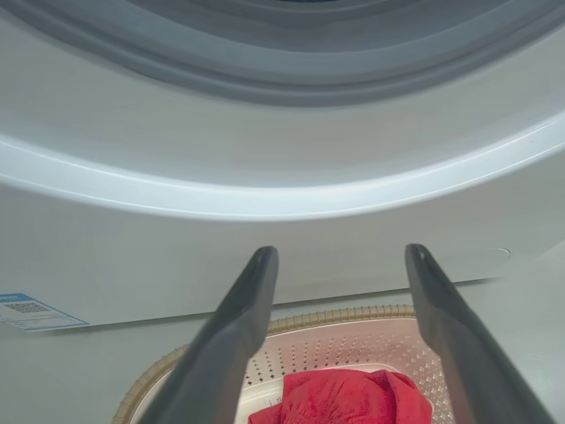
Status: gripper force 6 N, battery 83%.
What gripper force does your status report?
The reported gripper force is 6 N.
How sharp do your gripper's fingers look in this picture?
Blurry and out of focus
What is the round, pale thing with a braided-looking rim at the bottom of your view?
It is a basket with some fabric in it.
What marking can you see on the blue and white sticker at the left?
A QR code
Of the two, the spot at (252, 134) and the clothes near (343, 408), which is closest to the camera? Tell me briefly.
The closer one is the spot at (252, 134).
